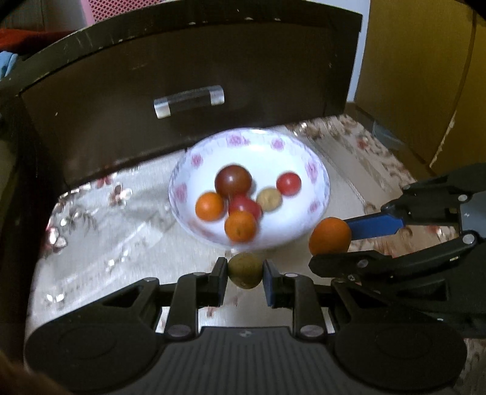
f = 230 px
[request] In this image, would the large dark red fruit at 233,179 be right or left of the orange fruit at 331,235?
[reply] Left.
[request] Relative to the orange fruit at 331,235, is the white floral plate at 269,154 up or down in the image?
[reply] Up.
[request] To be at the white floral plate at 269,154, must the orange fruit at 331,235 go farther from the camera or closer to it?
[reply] Farther.
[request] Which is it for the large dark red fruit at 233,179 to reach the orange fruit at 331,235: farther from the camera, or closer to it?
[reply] Closer.
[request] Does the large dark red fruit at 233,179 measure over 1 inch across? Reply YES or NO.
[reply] YES.
